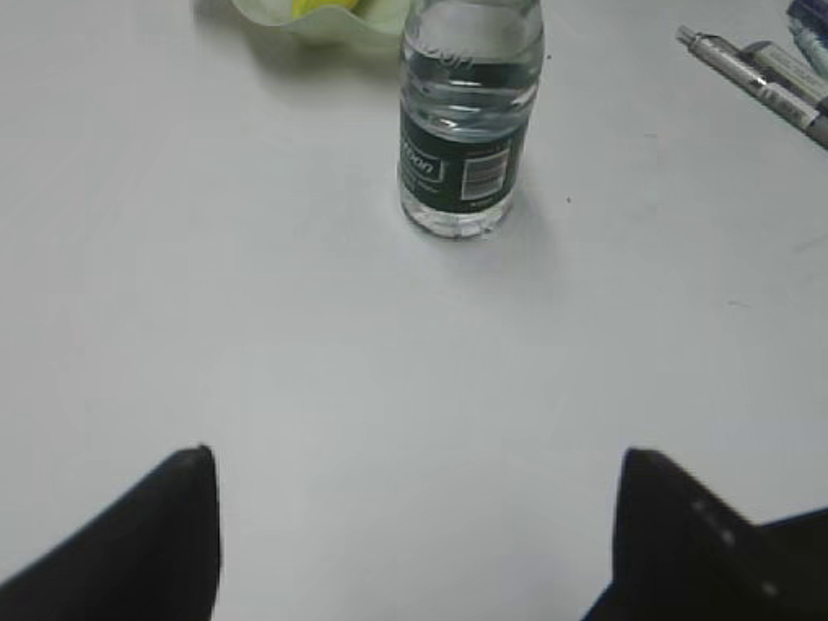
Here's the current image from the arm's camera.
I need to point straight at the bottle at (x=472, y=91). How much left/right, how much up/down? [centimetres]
2.5 right, 3.6 up
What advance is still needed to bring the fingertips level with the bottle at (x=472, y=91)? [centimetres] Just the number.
21.8
